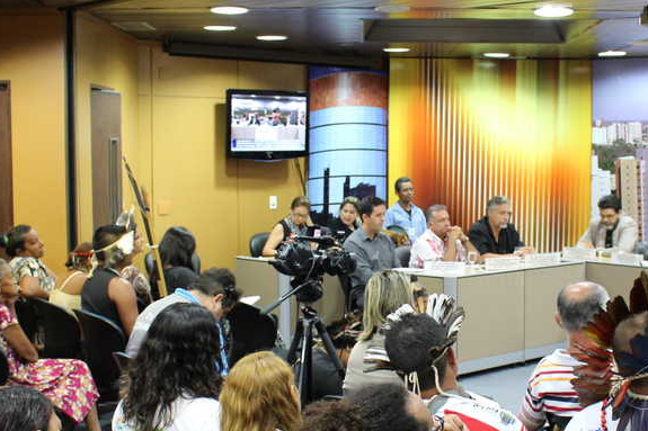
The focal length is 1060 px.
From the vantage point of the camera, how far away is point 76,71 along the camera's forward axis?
791 centimetres

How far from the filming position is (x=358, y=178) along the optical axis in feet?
37.6

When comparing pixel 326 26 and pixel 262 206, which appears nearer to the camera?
pixel 326 26

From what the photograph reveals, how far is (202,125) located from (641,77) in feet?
15.5

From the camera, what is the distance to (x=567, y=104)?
11853mm

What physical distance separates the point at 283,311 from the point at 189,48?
9.38ft

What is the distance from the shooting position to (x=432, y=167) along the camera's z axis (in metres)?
11.8

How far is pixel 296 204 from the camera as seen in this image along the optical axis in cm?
959

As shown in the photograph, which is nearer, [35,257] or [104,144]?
[35,257]

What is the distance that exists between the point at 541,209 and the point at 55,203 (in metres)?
6.02

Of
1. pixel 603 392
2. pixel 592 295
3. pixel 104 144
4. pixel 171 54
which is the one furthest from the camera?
pixel 171 54

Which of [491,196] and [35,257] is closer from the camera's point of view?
[35,257]

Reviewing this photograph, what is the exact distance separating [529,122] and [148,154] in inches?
168

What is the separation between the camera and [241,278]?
10.1 meters

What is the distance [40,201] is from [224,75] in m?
3.49

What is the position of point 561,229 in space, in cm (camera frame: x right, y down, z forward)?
(271, 15, 1201)

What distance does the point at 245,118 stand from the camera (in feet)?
35.8

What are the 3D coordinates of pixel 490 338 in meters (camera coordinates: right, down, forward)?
(1.26, 0.93, 7.91)

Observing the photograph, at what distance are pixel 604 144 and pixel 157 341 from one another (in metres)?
9.23

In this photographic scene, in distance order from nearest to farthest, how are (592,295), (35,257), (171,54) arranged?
(592,295) → (35,257) → (171,54)

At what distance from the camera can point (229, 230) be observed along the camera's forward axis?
36.2ft

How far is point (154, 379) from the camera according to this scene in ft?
11.2

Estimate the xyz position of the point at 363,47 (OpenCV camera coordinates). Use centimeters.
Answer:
(41, -170, 1088)
